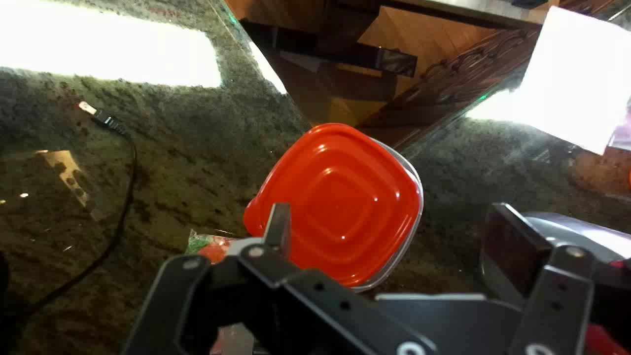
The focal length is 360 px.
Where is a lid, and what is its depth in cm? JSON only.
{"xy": [339, 197], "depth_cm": 38.1}
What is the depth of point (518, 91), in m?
0.47
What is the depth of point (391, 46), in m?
1.33
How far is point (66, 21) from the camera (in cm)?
41.8
